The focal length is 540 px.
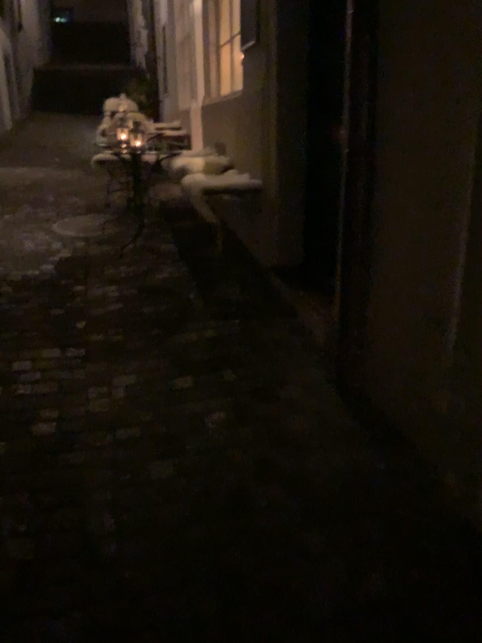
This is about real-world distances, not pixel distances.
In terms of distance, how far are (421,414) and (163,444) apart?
3.08 feet

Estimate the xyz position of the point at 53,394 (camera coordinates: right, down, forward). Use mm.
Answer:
(-811, 346, 2344)

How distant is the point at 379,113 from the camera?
75.0 inches

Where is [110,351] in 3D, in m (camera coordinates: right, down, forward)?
(-0.65, 0.19, 2.71)

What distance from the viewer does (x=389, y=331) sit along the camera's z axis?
2.00m

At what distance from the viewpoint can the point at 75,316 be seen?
3.09m

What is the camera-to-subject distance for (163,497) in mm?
1782

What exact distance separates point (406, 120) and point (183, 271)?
2.21 m

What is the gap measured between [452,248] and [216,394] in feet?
3.83

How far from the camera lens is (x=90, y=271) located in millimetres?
3797

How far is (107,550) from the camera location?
5.22 ft

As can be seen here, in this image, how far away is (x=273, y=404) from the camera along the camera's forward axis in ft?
7.34

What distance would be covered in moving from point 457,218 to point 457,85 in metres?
0.36

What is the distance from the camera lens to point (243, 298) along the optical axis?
3.21 meters

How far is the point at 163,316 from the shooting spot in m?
3.07

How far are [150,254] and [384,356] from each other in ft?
8.07

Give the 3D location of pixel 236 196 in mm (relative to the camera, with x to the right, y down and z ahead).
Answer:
(-29, -860, 3926)
